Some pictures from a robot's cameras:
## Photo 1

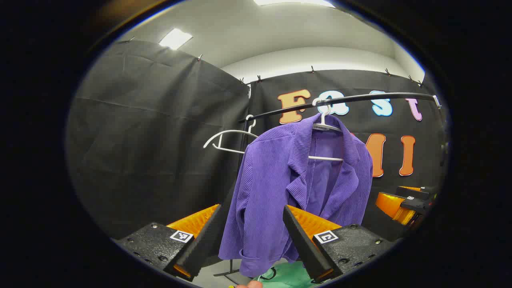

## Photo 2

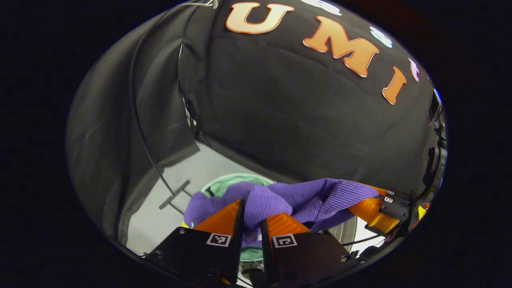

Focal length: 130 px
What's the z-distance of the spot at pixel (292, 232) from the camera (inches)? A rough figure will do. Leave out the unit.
3

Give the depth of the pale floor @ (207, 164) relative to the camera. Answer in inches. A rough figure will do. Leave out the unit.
36

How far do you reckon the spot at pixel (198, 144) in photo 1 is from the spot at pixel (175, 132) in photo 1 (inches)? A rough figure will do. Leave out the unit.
7

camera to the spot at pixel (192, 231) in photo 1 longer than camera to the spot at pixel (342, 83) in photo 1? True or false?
false

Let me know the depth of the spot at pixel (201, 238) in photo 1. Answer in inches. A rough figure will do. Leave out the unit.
3

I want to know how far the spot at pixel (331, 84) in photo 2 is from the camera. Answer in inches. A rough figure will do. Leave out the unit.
19

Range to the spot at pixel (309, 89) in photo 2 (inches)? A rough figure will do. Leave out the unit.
21

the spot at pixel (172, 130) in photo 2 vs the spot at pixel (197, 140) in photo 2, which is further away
spot at pixel (197, 140) in photo 2

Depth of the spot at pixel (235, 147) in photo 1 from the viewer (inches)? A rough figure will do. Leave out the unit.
41

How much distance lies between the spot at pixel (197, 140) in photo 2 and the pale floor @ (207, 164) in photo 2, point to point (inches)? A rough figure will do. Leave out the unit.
11

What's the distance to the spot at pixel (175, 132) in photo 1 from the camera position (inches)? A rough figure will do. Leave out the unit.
26

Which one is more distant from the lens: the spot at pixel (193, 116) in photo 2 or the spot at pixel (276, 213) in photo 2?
spot at pixel (193, 116) in photo 2

